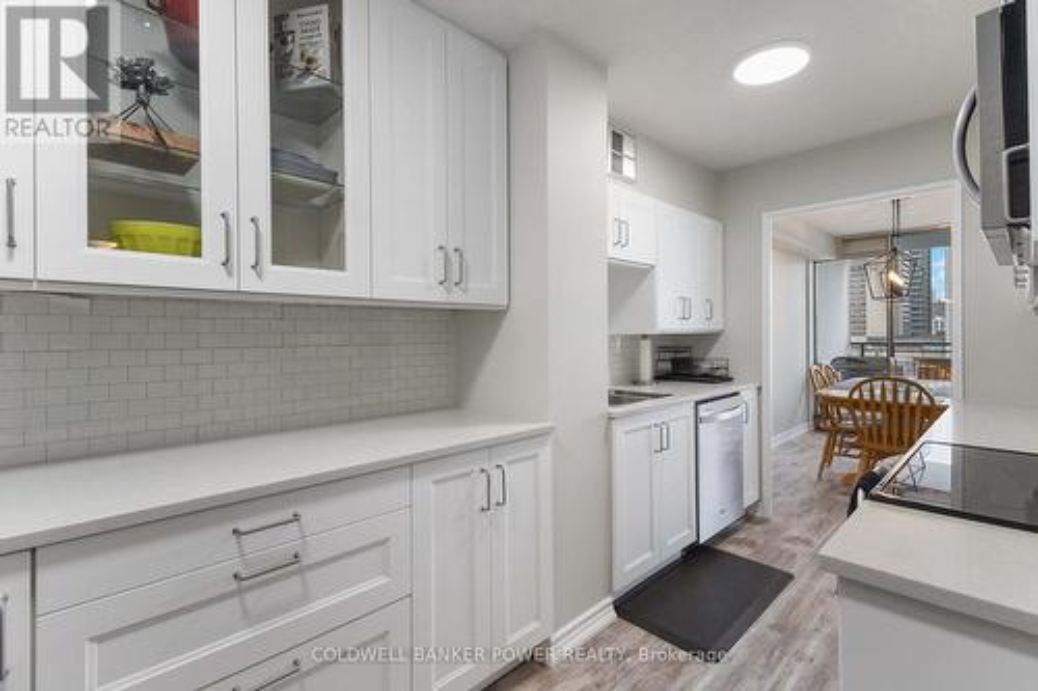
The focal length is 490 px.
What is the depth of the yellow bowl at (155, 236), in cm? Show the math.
Edge pixels: (110, 233), (201, 241)
Actual size ≈ 22.6 cm
Size in the image = √((201 - 110)² + (241 - 233)²) = 91 px
Depth = focal length · actual size / size in the image = 490 · 22.6 / 91 = 121.7 cm
